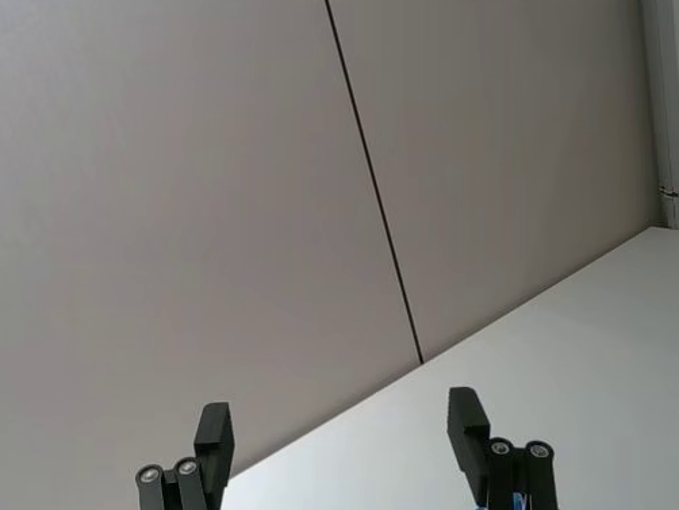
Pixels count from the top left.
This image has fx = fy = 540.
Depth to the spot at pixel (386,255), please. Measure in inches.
Roughly 22.7in.

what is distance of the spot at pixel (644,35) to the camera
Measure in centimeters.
Roughly 68.8cm.

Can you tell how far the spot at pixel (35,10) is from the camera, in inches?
Roughly 15.0in.

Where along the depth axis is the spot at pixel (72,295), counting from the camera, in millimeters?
Roughly 431mm.

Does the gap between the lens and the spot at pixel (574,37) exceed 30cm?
Yes.

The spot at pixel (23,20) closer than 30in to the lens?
Yes.

